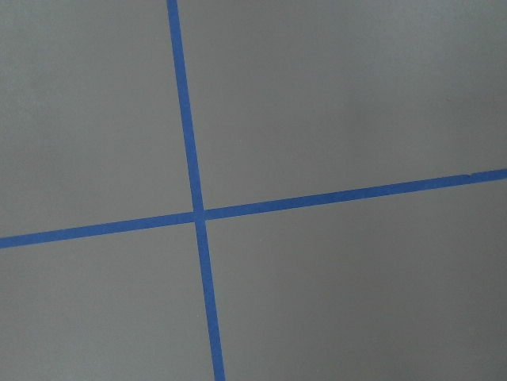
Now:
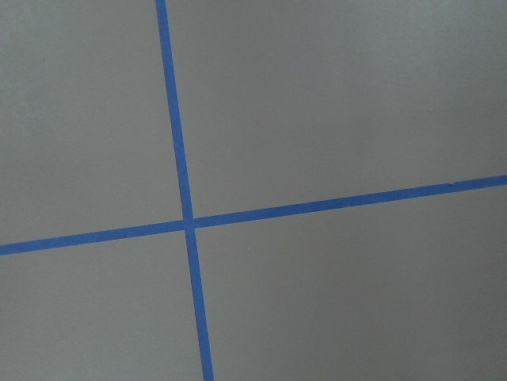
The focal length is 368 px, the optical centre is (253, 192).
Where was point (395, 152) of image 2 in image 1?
[412, 142]
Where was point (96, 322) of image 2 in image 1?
[104, 316]
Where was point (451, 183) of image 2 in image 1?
[469, 175]
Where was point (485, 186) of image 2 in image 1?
[504, 177]
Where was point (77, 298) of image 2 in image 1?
[84, 291]
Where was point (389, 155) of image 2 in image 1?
[405, 146]
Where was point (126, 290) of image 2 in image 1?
[135, 283]
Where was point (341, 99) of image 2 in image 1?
[356, 87]
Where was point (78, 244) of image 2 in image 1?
[85, 235]
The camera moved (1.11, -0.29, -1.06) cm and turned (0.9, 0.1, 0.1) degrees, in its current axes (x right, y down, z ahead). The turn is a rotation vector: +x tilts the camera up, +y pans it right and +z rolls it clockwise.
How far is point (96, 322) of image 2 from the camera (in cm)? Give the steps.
Match in image 1: (104, 316)
Lens distortion: small
With the camera's turn undone = (104, 316) rotated by (-0.9, -0.1, -0.1) degrees = (103, 323)
Disparity in x = 103 - 96 = 7 px, too small to triangulate
Depth by eye ≈ 35.9 cm
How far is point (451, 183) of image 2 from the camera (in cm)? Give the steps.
Match in image 1: (469, 175)
Lens distortion: small
With the camera's turn undone = (469, 175) rotated by (-0.9, -0.1, -0.1) degrees = (468, 180)
Disparity in x = 468 - 451 = 17 px
Pixels from centre = 468 - 253 = 215 px
Depth = (focal length · move right - pixels from centre · move ahead) / disparity = (368 · 1.11 - 215 · (-1.06)) / 17 = (408.48 - (-227.9)) / 17 = 636.38 / 17 = 37.4 cm
